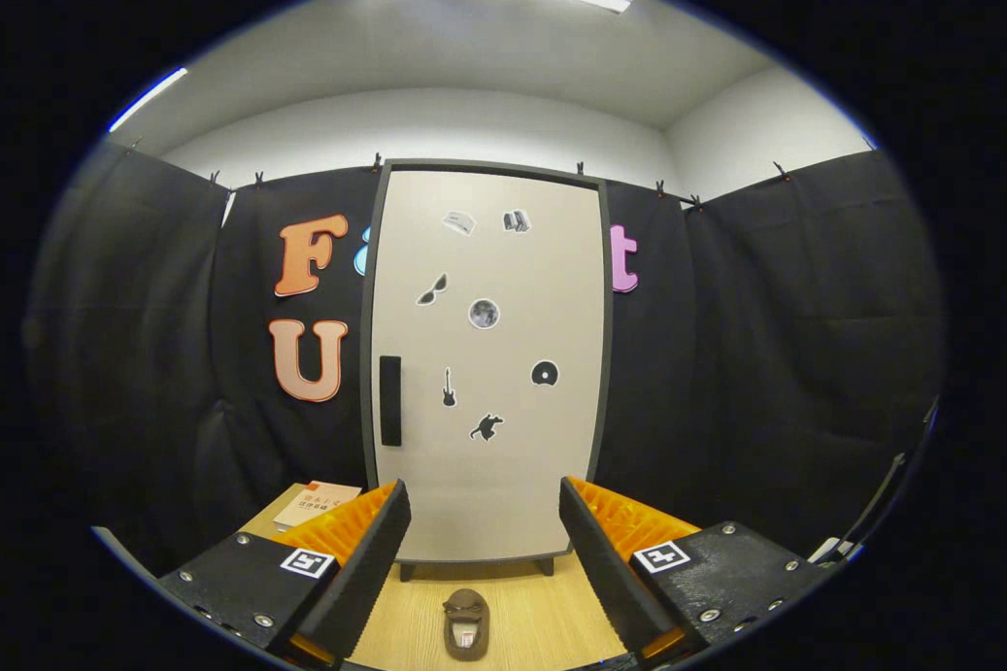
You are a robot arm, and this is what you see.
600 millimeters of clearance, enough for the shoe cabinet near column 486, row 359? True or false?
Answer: true
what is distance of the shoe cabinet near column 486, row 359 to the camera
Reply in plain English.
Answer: The shoe cabinet near column 486, row 359 sits 441 millimeters from the camera.
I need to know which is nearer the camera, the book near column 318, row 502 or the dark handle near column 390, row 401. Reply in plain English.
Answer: Out of the book near column 318, row 502 and the dark handle near column 390, row 401, closest to the camera is the dark handle.
